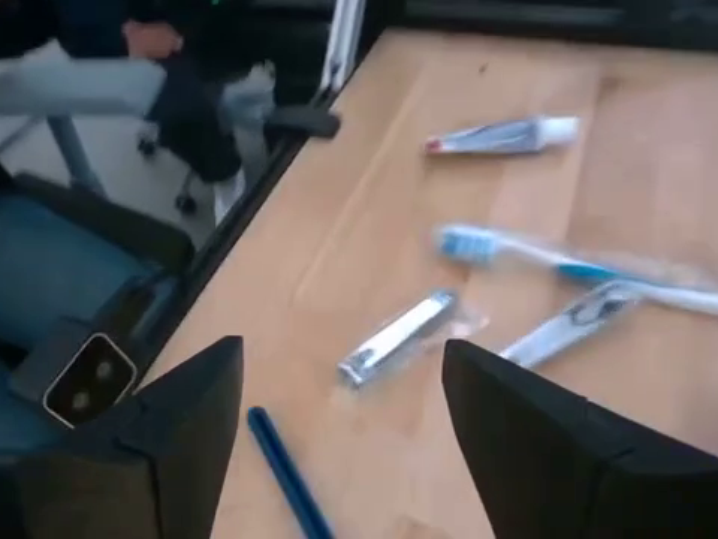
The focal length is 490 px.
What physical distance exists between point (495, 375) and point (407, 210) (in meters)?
0.246

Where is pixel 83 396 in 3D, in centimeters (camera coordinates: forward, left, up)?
(22.2, 13.4, -6.1)

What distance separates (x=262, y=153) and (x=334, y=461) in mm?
249

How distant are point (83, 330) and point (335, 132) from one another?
0.240 meters

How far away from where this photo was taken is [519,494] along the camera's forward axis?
0.079 meters

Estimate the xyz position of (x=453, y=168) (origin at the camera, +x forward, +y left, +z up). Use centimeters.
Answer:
(34.9, -6.5, 7.0)

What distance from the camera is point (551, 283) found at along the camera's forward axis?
0.283 metres

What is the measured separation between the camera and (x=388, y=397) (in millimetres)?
247

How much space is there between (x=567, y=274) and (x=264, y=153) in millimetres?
235

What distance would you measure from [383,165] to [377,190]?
0.026 m

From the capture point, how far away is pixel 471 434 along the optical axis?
0.094 meters

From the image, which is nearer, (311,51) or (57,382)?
(57,382)

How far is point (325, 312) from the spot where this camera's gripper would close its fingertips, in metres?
0.172

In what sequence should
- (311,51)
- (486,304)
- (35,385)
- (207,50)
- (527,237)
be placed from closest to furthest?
(35,385)
(486,304)
(527,237)
(311,51)
(207,50)

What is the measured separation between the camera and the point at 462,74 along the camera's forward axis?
421 mm

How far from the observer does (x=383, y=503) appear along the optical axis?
8.51 inches

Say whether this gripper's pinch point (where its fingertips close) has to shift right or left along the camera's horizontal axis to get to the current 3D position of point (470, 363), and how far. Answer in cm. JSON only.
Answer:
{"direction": "right", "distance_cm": 2.2}

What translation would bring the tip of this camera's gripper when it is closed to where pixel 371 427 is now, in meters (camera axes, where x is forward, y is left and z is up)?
(0.128, -0.007, -0.057)

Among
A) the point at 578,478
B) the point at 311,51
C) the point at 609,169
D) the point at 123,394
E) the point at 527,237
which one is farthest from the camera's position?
the point at 311,51

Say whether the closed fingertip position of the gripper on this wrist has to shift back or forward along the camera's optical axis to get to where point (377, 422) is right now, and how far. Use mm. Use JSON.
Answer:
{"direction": "forward", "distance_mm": 129}

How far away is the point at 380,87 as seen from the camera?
0.417m

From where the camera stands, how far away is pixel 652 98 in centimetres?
38.0

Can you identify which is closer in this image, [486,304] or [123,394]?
[123,394]

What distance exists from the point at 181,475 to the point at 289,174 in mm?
309

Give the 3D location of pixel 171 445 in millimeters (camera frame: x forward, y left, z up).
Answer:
(62, 25, -23)

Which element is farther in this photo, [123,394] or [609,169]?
[609,169]

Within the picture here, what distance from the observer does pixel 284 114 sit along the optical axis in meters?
0.390
